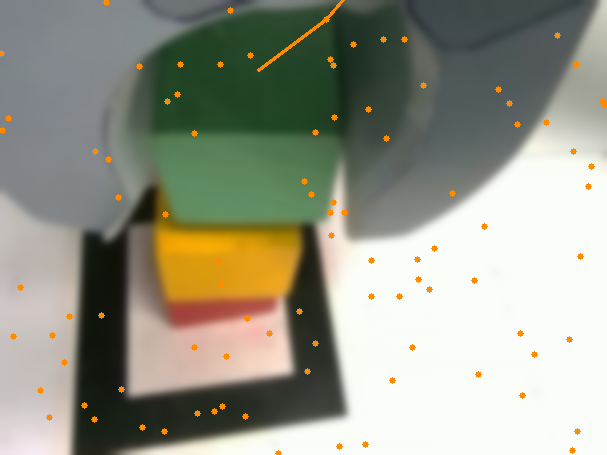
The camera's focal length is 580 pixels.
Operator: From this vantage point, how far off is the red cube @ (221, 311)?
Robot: 0.231 meters.
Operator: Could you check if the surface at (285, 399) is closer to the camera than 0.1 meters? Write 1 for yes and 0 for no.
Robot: 0
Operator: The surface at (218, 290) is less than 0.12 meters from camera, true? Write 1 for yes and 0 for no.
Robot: 0
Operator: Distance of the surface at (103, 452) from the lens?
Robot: 0.211 meters.
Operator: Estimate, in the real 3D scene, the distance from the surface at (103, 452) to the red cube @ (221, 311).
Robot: 0.062 meters.
